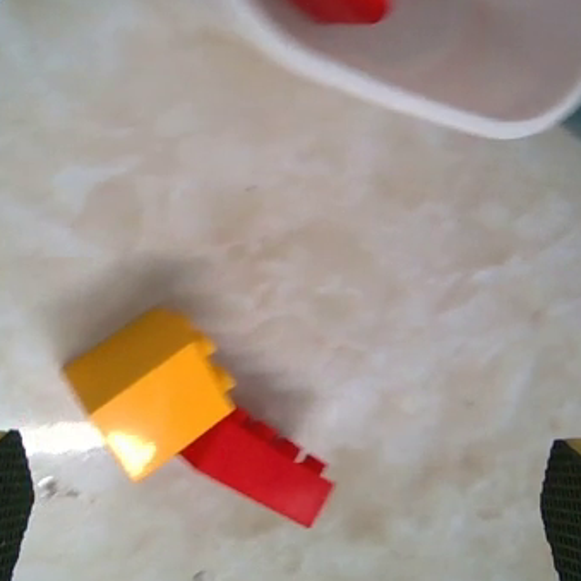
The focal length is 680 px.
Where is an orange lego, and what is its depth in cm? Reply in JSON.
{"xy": [149, 388], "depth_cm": 20.3}
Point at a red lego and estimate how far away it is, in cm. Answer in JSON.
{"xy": [242, 451], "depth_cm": 22.8}
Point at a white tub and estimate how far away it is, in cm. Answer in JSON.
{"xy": [492, 53], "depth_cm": 24.8}
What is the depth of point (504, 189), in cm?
31.3
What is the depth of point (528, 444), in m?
0.375
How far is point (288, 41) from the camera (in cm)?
16.0
